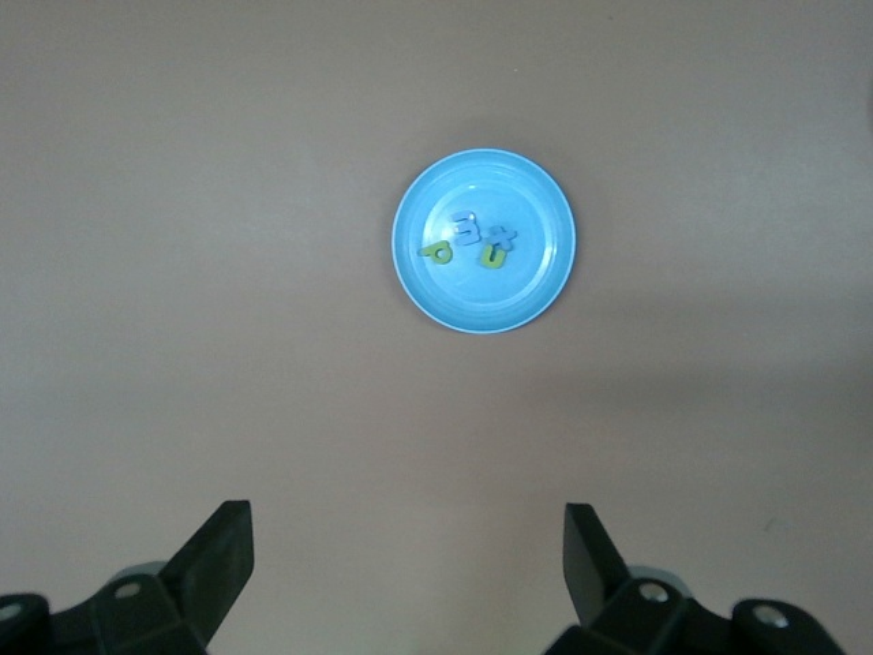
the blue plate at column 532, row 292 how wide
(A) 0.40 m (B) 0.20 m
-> (B)
